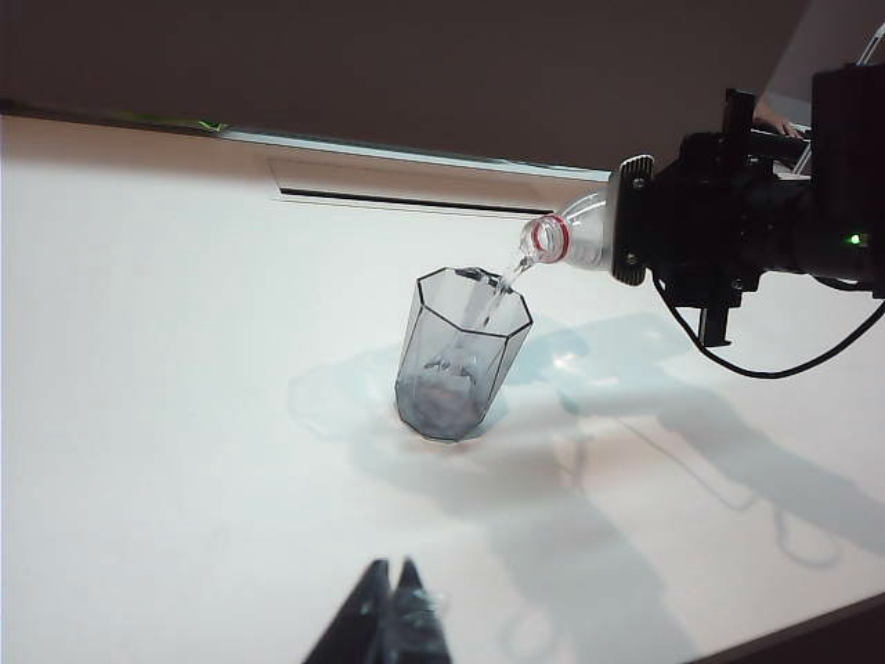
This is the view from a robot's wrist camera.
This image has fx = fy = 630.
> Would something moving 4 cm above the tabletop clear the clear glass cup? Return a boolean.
false
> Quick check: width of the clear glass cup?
roughly 7.3 cm
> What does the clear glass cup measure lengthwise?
roughly 12.6 cm
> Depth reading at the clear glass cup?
roughly 39.5 cm
